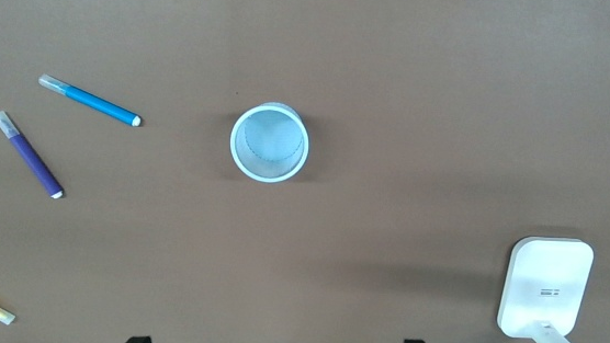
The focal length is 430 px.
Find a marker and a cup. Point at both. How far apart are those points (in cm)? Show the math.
Marker: pixel (51, 83), depth ≈ 55.2 cm
Cup: pixel (268, 136), depth ≈ 56.8 cm
Gap in the image plane ≈ 29.2 cm
Depth gap = 56.8 − 55.2 = 1.6 cm
Total distance = √(gap in the image plane² + depth gap²) = √(29.2² + 1.6²) = 29.2 cm
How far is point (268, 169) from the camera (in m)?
0.531
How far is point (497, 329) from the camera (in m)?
0.681
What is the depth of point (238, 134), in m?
0.498
